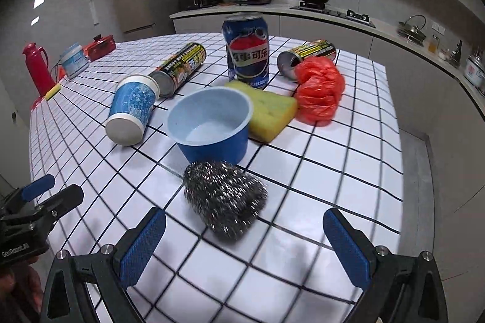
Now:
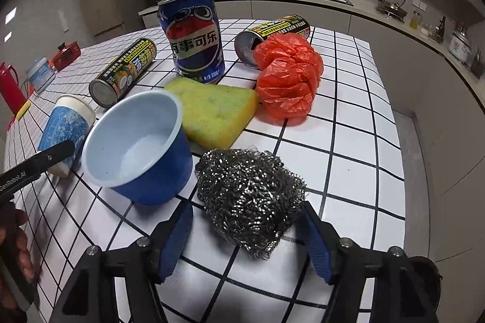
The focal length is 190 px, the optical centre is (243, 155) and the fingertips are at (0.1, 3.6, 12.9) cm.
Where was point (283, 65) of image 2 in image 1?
[317, 81]
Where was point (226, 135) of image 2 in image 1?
[275, 127]
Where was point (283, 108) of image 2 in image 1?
[315, 112]
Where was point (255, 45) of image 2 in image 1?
[294, 63]
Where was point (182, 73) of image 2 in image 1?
[238, 78]
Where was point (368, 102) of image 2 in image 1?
[378, 115]
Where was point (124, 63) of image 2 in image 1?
[182, 61]
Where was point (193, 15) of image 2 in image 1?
[253, 34]
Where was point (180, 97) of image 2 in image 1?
[249, 95]
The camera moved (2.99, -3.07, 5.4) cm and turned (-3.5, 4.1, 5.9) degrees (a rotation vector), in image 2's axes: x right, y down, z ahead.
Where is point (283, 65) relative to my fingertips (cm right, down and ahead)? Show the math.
Same point in image 1: (317, 81)
Lens distortion: too large to triangulate
Depth ≈ 15.3 cm
Right of the camera ≈ 3.5 cm
Down from the camera ≈ -8.0 cm
Offset = (right, down, depth) - fingertips = (3.5, -8.0, 15.3) - (0.1, 3.6, 12.9) = (3.4, -11.6, 2.4) cm
Would closing now pinch that exact spot? no
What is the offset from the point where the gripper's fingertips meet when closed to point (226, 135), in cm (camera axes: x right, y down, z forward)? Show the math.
Same point in image 1: (275, 127)
Lens distortion: small
Without the rotation = (275, 127) rotated by (3.5, -4.1, -5.9) degrees = (258, 113)
Parallax in x = 258 - 226 = 32 px
Pixels from centre = 258 - 243 = 15 px
Depth = (focal length · move right - pixels from centre · move ahead) / parallax = (190 · 2.99 - 15 · 5.4) / 32 = (568.1 - 81) / 32 = 487.1 / 32 = 15.2 cm
Right of the camera = (x - centre x) · depth / focal length = (226 - 243) · 15.2 / 190 = -1.4 cm
Down from the camera = (y - centre y) · depth / focal length = (135 - 155) · 15.2 / 190 = -1.6 cm
Offset = (right, down, depth) - fingertips = (-1.4, -1.6, 15.2) - (0.1, 3.6, 12.9) = (-1.5, -5.2, 2.3) cm
Would closing now pinch that exact spot? no
